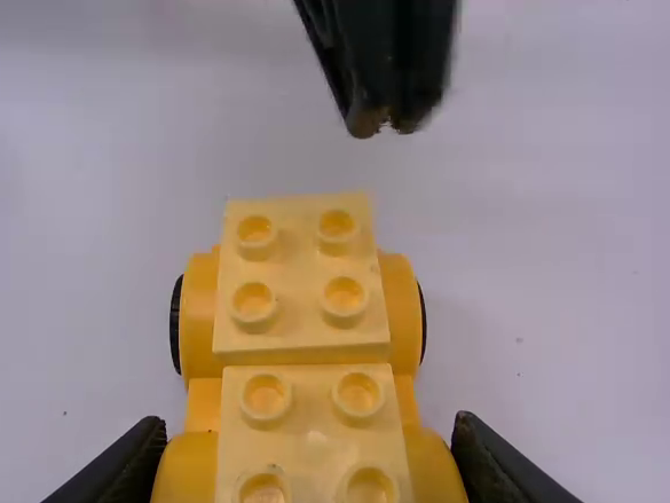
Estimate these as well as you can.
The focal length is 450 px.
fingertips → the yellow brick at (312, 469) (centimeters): 2.5
